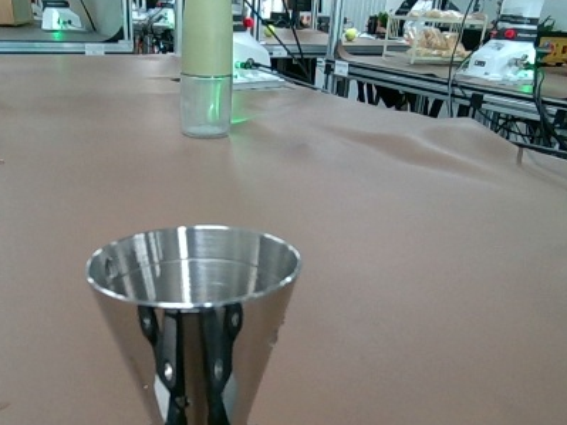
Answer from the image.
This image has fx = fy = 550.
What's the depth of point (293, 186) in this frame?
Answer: 585 millimetres
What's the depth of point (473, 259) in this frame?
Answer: 440 millimetres
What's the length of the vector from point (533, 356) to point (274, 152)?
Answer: 453 millimetres
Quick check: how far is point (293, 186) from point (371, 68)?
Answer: 1549 millimetres
